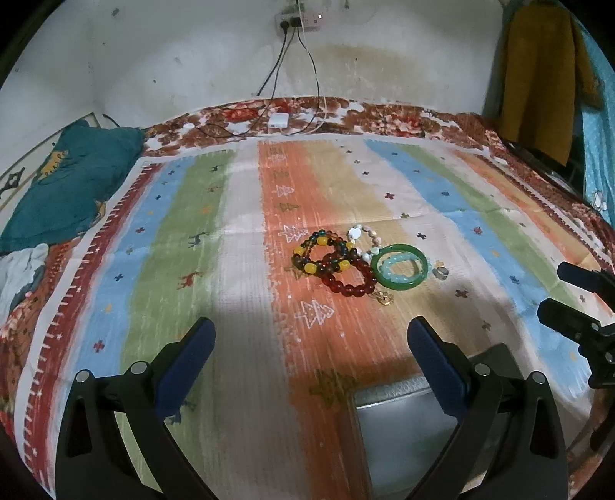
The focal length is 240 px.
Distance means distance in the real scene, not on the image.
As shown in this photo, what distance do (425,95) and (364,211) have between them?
0.99 m

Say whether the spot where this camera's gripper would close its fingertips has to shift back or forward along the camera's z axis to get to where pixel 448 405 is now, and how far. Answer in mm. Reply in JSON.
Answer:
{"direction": "back", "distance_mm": 71}

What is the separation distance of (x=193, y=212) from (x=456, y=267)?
0.43 meters

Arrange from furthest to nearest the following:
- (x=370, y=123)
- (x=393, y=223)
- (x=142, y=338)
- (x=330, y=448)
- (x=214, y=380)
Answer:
1. (x=370, y=123)
2. (x=393, y=223)
3. (x=142, y=338)
4. (x=214, y=380)
5. (x=330, y=448)

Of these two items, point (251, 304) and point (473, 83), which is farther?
point (473, 83)

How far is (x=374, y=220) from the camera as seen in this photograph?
0.37 m

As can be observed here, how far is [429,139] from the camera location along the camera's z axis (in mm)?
755

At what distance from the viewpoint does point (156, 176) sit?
0.49 metres

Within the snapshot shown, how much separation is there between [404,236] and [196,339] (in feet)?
1.05

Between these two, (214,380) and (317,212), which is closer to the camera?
(214,380)

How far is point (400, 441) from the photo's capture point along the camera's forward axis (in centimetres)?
14.1

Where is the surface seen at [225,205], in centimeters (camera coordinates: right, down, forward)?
(-15.1, -8.4, 38.6)

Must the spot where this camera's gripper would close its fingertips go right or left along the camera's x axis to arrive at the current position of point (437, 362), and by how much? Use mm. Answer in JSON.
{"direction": "right", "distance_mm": 49}

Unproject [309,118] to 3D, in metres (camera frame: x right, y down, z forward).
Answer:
(-0.006, -0.499, 0.771)

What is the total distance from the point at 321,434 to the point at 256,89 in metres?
1.07

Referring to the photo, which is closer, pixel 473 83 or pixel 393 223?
pixel 393 223

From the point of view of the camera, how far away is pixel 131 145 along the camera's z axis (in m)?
0.56

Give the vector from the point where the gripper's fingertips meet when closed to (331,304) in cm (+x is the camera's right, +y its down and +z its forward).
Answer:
(2.2, 2.0, 12.1)

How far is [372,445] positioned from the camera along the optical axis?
142 mm

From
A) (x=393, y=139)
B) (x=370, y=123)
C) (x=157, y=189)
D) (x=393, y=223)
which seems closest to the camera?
(x=393, y=223)

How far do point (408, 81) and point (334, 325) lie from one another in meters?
1.16

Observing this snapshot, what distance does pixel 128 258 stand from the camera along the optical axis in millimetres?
290

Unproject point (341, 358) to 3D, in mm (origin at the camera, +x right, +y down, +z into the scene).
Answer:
(28, 97, 205)

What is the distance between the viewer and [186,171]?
0.50 m

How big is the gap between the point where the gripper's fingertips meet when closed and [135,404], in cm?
10.1

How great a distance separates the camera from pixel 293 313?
24.1 centimetres

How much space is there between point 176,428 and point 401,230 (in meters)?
0.38
